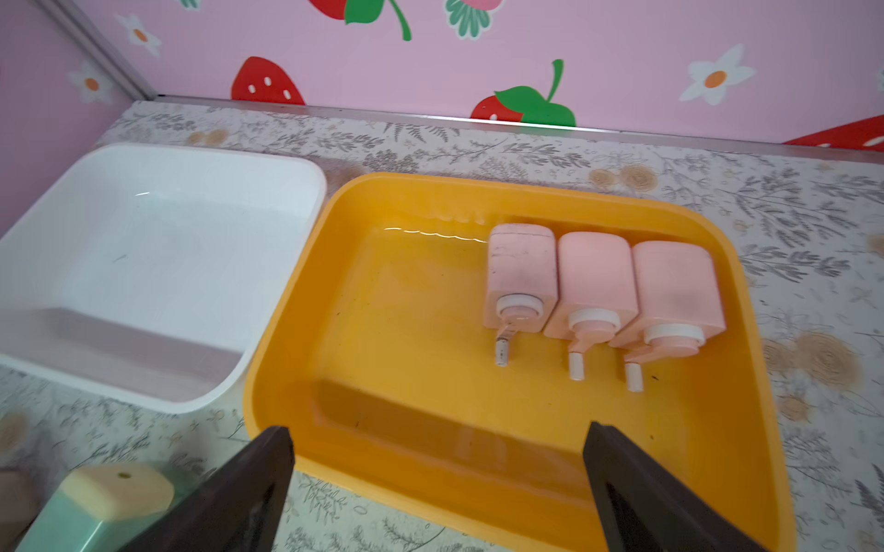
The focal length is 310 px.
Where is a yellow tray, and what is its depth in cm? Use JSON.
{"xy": [407, 309], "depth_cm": 32.4}
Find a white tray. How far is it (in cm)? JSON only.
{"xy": [168, 239], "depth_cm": 40.7}
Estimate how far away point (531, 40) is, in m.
0.368
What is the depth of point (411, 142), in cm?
43.8
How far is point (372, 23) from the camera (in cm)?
39.9
